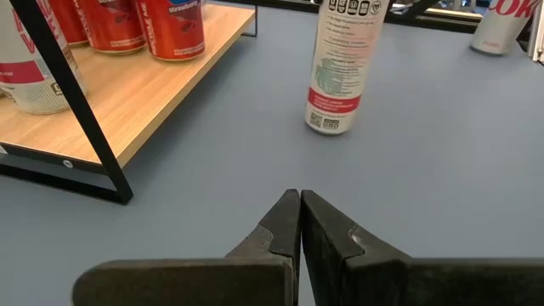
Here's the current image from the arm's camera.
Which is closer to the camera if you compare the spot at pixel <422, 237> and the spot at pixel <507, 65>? spot at pixel <422, 237>
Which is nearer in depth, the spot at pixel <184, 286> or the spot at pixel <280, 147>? spot at pixel <184, 286>
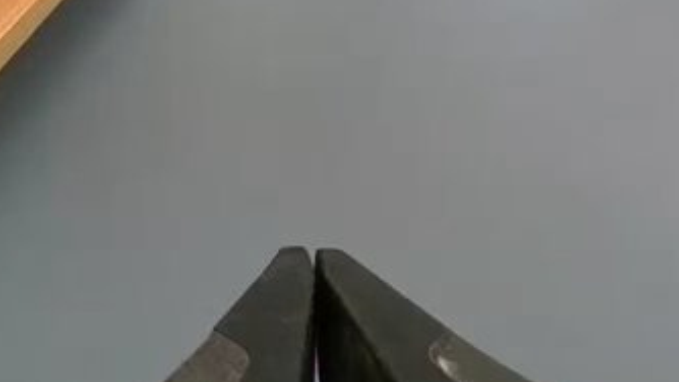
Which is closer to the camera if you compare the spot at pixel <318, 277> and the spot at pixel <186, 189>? spot at pixel <318, 277>
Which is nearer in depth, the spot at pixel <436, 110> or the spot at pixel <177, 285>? spot at pixel <177, 285>
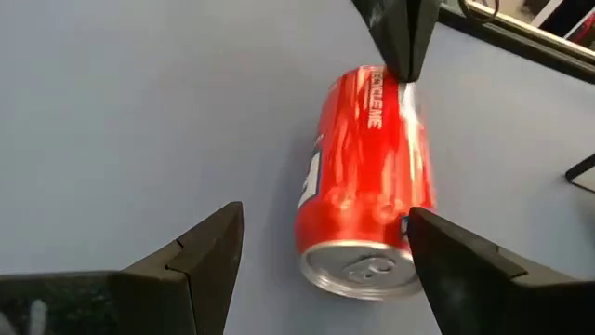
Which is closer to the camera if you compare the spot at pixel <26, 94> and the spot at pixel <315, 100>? spot at pixel <26, 94>
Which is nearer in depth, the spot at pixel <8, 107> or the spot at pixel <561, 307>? spot at pixel <561, 307>
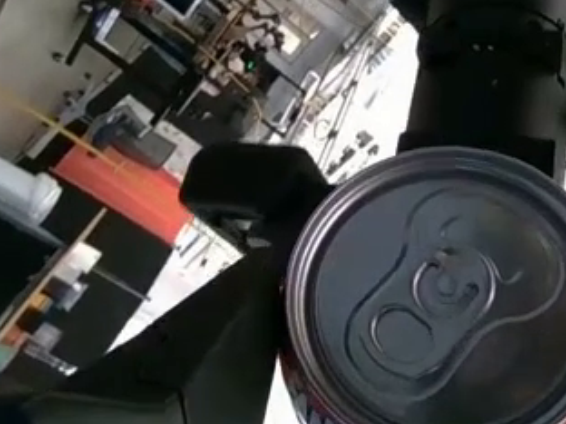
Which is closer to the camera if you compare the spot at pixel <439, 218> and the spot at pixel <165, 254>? spot at pixel <439, 218>
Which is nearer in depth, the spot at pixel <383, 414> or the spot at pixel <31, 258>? spot at pixel <383, 414>
